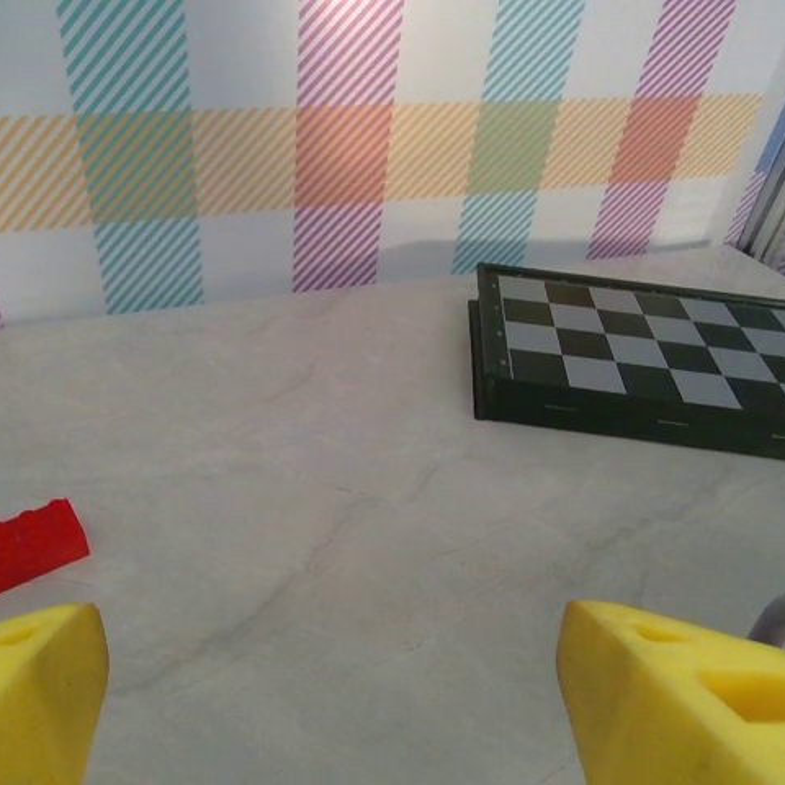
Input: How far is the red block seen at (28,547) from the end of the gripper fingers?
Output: around 11.9 inches
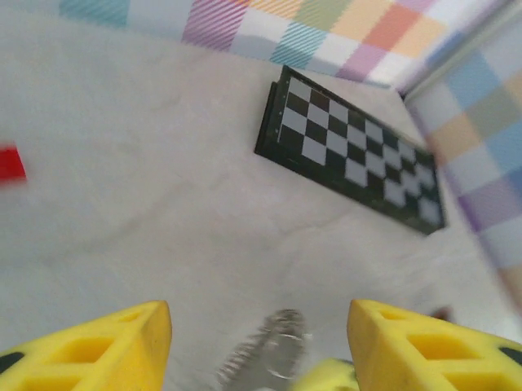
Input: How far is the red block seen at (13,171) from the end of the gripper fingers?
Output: around 12.6 inches
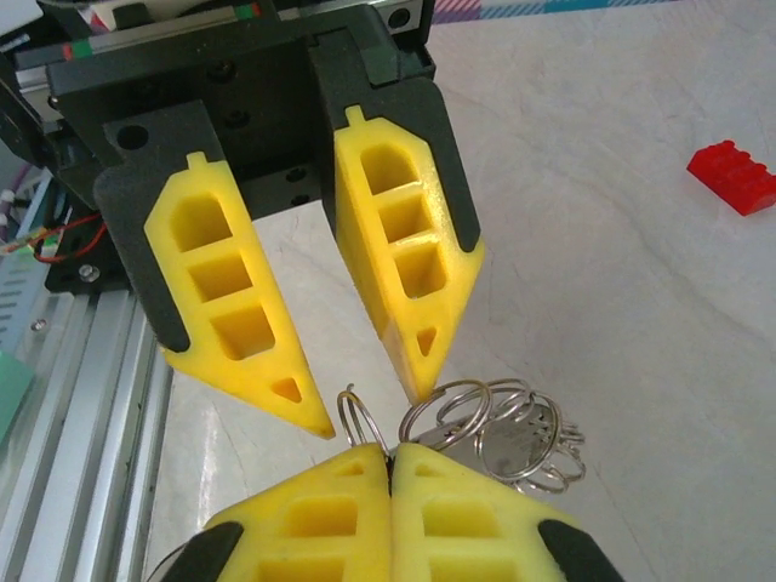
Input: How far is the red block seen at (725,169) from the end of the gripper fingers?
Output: around 16.6 inches
